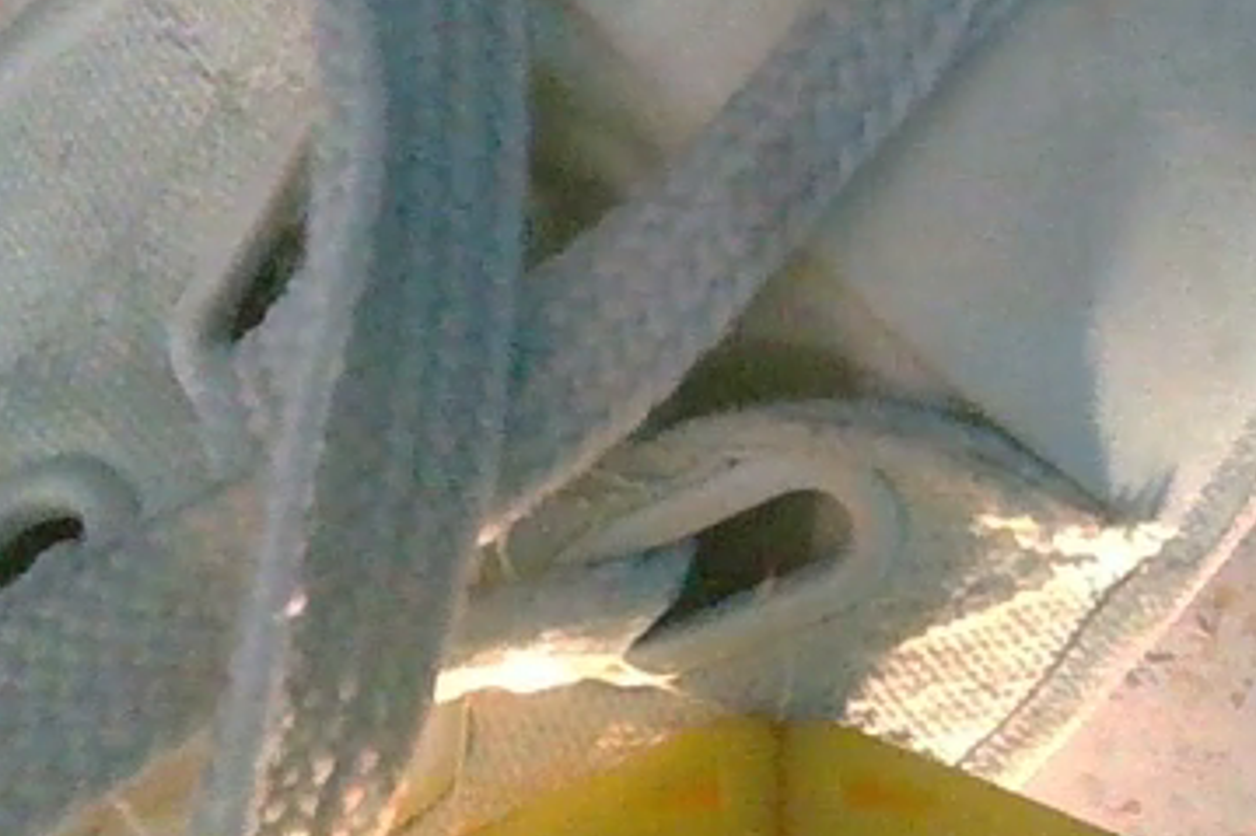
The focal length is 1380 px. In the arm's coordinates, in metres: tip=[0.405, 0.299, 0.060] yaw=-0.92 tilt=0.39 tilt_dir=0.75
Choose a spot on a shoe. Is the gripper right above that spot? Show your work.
Shoe: pixel (1110, 134)
Where the gripper would land: (799, 597)
Gap right in the picture: about 0.020 m
Gap up in the picture: about 0.044 m
Picture right, in the arm's axes = (cos(yaw), sin(yaw)) = (cos(-0.92), sin(-0.92)) = (0.606, -0.796)
Picture up, in the arm's axes = (-sin(yaw), cos(yaw)) = (0.796, 0.606)
Move = gap right * picture right + gap up * picture up = 0.020 * (0.606, -0.796) + 0.044 * (0.796, 0.606) = (0.047, 0.011) m
Target = tip + move = (0.405, 0.299) + (0.047, 0.011) = (0.452, 0.310) m
Length of the move = sqrt(0.047^2 + 0.011^2) = 0.048 m
Lined up (within 0.02 m)? 0.048 >= 0.02, so no
